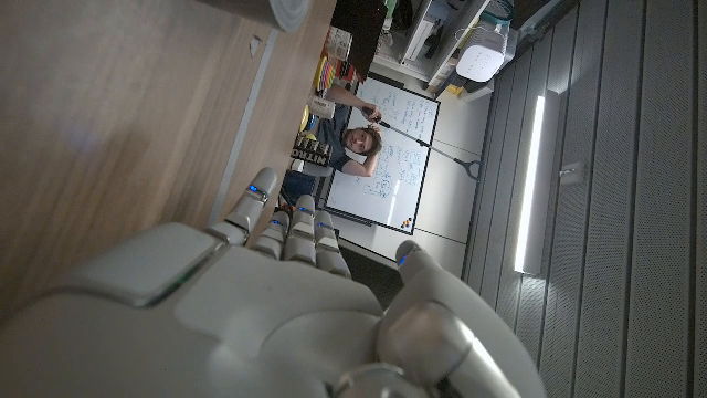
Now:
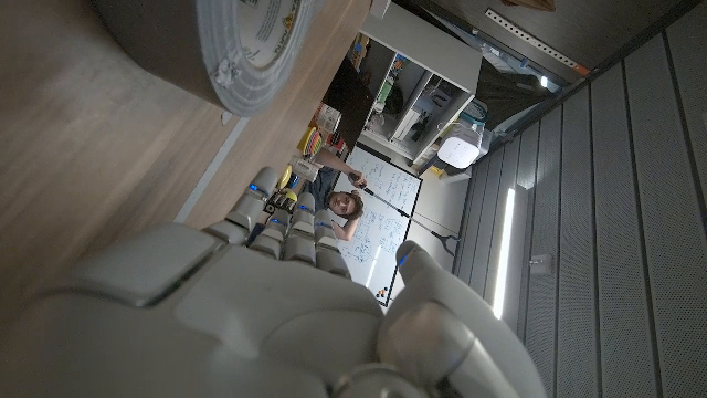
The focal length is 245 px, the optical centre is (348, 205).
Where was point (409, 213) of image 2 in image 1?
[428, 142]
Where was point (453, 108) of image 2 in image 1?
[472, 9]
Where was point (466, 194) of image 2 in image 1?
[489, 111]
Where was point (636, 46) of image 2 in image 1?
out of view
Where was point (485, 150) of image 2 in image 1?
[510, 56]
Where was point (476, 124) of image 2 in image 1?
[500, 24]
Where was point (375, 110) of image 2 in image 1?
[383, 27]
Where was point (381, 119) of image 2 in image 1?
[389, 39]
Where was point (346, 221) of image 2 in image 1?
[365, 158]
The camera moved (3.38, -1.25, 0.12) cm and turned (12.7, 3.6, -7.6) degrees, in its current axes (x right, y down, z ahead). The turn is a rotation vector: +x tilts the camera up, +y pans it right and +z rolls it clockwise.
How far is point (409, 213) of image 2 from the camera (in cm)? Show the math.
In image 1: (428, 142)
Lens distortion: small
With the camera's turn undone = (428, 142) rotated by (-12.7, -3.6, 7.6) degrees = (413, 208)
Shift in y = 208 - 213 = -5 px, too small to triangulate
Depth by eye ~ 231.8 cm
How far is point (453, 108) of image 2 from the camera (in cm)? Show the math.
In image 1: (472, 9)
Lens distortion: small, but non-square pixels can throw off triangulation
Depth by eye ~ 179.4 cm
